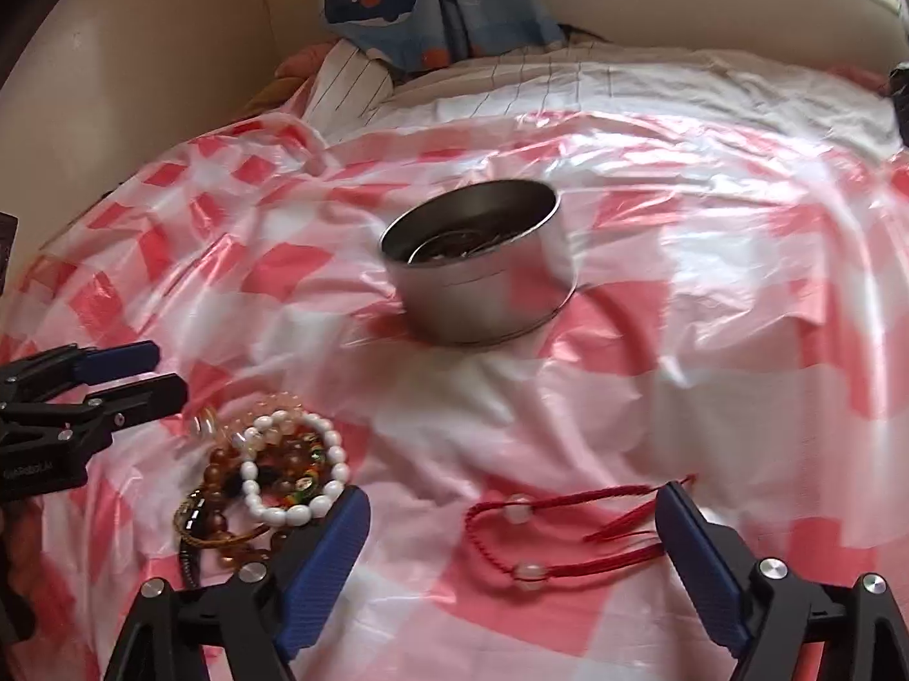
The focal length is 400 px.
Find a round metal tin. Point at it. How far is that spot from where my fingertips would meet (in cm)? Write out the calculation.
Where the fingertips would meet: at (516, 494), depth ≈ 12.9 cm
Round metal tin: at (479, 274), depth ≈ 16.5 cm
Ahead = object depth − fingertip depth = 16.5 − 12.9 = 3.6 cm
Right of the fingertips ≈ -1.5 cm
Down from the fingertips ≈ -8.3 cm
Distance = √(ahead² + right² + down²) = √(3.6² + (-1.5)² + (-8.3)²) = 9.2 cm
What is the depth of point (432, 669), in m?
0.096
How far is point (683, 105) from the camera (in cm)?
45.2
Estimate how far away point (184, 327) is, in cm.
21.5
